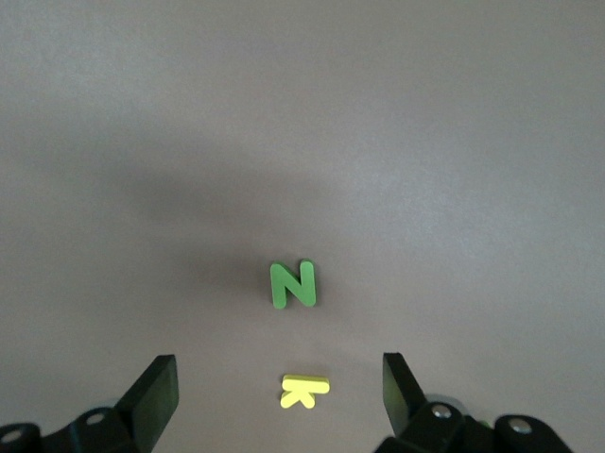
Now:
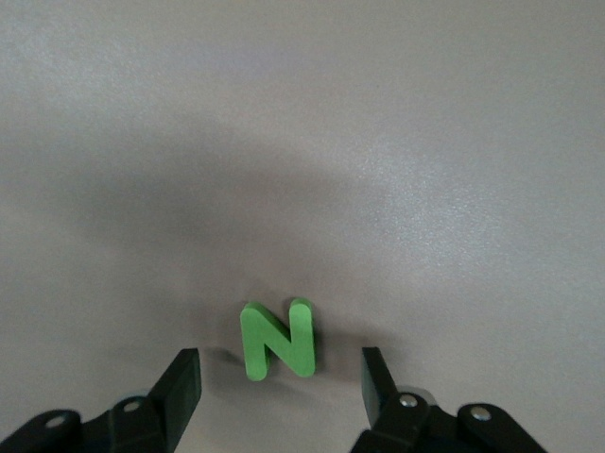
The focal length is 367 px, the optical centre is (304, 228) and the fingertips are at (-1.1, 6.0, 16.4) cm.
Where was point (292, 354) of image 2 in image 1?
[301, 292]
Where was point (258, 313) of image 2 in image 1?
[281, 267]
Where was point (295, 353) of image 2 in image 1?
[303, 292]
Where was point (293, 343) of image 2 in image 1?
[302, 286]
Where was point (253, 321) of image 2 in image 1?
[278, 272]
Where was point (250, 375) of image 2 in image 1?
[275, 305]
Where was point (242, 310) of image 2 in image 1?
[270, 265]
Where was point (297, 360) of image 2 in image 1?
[305, 296]
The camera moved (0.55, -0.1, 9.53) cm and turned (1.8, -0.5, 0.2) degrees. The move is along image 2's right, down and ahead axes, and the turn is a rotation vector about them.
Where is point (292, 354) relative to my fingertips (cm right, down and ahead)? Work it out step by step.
Same point in image 1: (301, 292)
Lens distortion: small
With the camera's turn undone = (301, 292) rotated by (-1.8, 0.5, -0.2) degrees = (304, 304)
Shift in y = 304 - 354 = -50 px
Pixels from centre = 304 - 228 = 76 px
Depth = (focal length * move down - pixels from centre * move ahead) / shift = (367 * (-0.1) - 76 * 9.53) / (-50) = (-36.7 - 724.28) / (-50) = -760.98 / (-50) = 15.2 cm
Right of the camera = (x - centre x) * depth / focal length = (292 - 304) * 15.2 / 367 = -0.5 cm
Down from the camera = (y - centre y) * depth / focal length = (354 - 228) * 15.2 / 367 = 5.2 cm
Offset = (right, down, depth) - fingertips = (-0.5, 5.2, 15.2) - (-1.1, 6.0, 16.4) = (0.6, -0.8, -1.2) cm
Between the fingers? yes
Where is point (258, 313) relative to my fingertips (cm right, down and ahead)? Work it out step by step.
Same point in image 1: (281, 267)
Lens distortion: small
With the camera's turn undone = (281, 267) rotated by (-1.8, 0.5, -0.2) degrees = (284, 279)
Shift in y = 279 - 313 = -34 px
Pixels from centre = 279 - 228 = 51 px
Depth = (focal length * move down - pixels from centre * move ahead) / shift = (367 * (-0.1) - 51 * 9.53) / (-34) = (-36.7 - 486.03) / (-34) = -522.73 / (-34) = 15.4 cm
Right of the camera = (x - centre x) * depth / focal length = (258 - 304) * 15.4 / 367 = -1.9 cm
Down from the camera = (y - centre y) * depth / focal length = (313 - 228) * 15.4 / 367 = 3.6 cm
Offset = (right, down, depth) - fingertips = (-1.9, 3.6, 15.4) - (-1.1, 6.0, 16.4) = (-0.8, -2.4, -1.0) cm
Between the fingers? no
